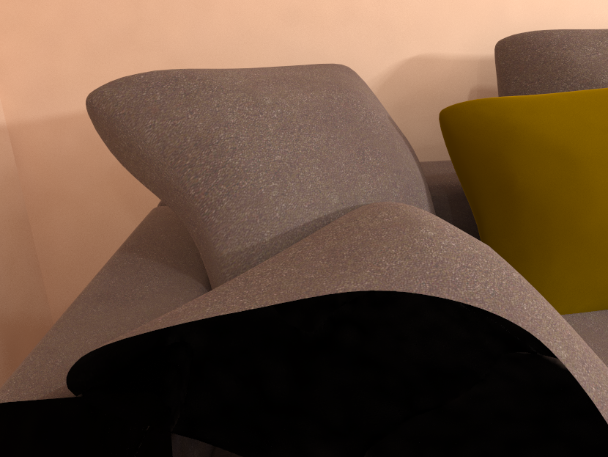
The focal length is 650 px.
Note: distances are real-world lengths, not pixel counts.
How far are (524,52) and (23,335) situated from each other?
1745mm

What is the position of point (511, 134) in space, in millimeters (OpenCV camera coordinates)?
(434, -196, 1340)

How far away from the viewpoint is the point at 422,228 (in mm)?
992

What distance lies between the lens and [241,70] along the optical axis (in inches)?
54.2

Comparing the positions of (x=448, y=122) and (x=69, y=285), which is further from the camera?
(x=69, y=285)

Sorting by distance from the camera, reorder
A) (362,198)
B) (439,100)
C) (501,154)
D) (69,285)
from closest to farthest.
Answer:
(362,198) < (501,154) < (439,100) < (69,285)

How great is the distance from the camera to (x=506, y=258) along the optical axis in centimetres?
136

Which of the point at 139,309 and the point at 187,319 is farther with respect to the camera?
the point at 139,309

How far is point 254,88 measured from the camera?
1.27 meters

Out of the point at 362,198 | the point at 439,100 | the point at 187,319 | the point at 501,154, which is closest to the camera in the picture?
the point at 187,319

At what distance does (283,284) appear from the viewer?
3.03 ft

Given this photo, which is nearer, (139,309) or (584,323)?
(139,309)

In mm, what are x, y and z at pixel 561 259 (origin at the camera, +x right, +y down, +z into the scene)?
(521, 62, 1301)

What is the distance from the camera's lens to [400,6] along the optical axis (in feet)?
6.12

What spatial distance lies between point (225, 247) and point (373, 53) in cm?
102

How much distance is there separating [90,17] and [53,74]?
0.22 meters

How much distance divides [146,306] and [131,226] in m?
1.12

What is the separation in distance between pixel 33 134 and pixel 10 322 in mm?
593

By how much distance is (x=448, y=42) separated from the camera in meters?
1.89

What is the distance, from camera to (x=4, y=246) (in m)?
2.04

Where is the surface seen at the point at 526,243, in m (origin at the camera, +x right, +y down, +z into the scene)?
(0.46, 0.03, 1.34)

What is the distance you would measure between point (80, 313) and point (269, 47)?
1.11 meters

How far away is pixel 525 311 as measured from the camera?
89 centimetres
